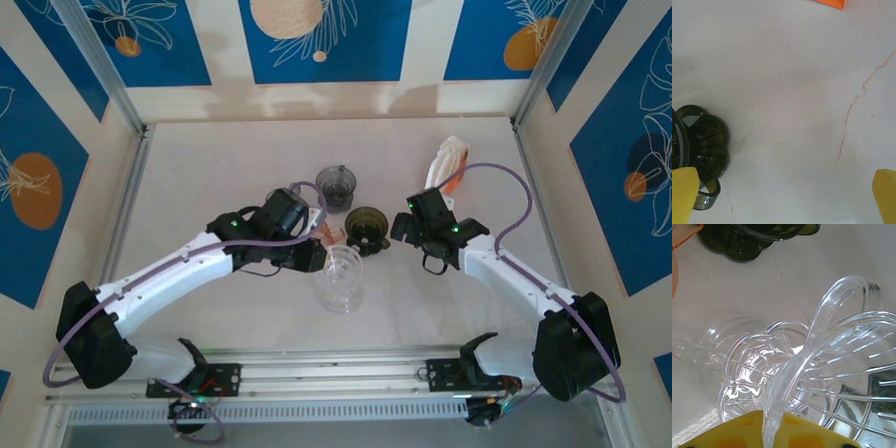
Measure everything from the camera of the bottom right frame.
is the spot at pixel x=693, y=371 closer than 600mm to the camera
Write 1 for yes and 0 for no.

1

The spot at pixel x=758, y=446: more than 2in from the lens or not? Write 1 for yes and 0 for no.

1

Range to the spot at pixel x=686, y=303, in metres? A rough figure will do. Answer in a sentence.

Looking through the camera, the spot at pixel x=686, y=303 is about 0.22m away.

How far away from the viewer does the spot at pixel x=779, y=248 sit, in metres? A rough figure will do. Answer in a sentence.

The range from the camera to the spot at pixel x=779, y=248 is 0.27m.

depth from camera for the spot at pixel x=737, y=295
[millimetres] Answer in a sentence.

Looking through the camera, the spot at pixel x=737, y=295 is about 248mm away.

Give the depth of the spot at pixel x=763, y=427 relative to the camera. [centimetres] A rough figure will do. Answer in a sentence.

From the lens, the spot at pixel x=763, y=427 is about 7cm away.

